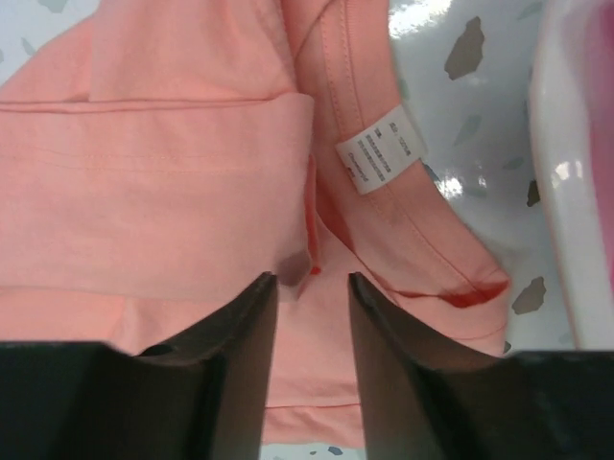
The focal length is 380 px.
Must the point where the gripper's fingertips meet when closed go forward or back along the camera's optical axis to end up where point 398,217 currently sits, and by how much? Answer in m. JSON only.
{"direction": "forward", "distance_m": 0.030}

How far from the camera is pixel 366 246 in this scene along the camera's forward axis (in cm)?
18.8

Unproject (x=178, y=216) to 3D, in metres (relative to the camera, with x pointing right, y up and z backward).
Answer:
(-0.066, 0.010, -0.184)

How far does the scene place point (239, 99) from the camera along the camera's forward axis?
0.524 ft

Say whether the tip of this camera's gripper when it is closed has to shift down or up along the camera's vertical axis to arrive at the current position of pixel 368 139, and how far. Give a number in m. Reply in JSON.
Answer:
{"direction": "up", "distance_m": 0.060}

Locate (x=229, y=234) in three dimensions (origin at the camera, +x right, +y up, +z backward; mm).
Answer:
(-40, 1, -177)

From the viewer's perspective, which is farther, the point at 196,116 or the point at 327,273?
the point at 327,273

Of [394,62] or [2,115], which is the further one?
[2,115]

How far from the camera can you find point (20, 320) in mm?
258

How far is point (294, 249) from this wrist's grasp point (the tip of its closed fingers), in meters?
0.02

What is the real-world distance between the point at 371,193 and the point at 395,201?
0.47 inches

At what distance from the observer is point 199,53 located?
0.15 metres

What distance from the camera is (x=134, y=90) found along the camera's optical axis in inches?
6.48

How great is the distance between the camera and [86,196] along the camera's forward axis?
186 millimetres

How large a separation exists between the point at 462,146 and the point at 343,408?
16.8 cm

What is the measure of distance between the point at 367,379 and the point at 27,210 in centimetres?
19.9

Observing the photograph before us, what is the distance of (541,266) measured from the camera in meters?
0.18

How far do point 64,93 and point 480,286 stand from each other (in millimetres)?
220

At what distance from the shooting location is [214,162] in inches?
6.52

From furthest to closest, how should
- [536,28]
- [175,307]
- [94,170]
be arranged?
[175,307]
[94,170]
[536,28]

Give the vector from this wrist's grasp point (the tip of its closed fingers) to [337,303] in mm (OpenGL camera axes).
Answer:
(14, -18, -54)

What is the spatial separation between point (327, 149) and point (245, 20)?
6.1 cm

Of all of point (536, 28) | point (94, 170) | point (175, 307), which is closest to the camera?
point (536, 28)

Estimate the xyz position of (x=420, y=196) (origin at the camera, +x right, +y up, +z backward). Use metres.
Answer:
(0.049, 0.018, -0.174)

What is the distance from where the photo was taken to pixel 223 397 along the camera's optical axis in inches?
2.64

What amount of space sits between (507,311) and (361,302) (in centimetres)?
11.4

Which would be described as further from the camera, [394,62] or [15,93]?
[15,93]
